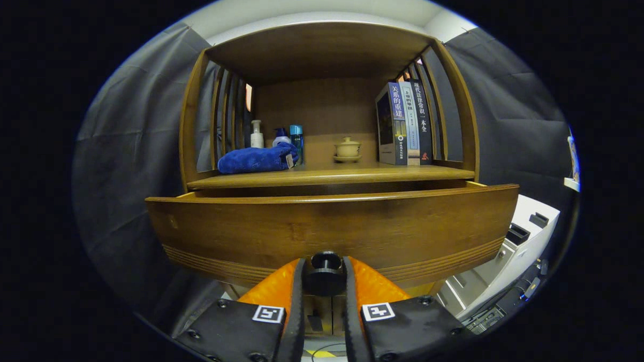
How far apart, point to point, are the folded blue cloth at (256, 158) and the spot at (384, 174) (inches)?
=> 10.4
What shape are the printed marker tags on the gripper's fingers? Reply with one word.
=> Square
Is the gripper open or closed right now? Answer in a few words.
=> Open, with a gap between fingers
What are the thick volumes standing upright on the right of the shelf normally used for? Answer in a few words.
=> Reading
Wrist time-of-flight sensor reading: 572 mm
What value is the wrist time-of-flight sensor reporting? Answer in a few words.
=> 572 mm
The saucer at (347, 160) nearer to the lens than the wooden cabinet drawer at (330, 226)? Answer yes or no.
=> No.
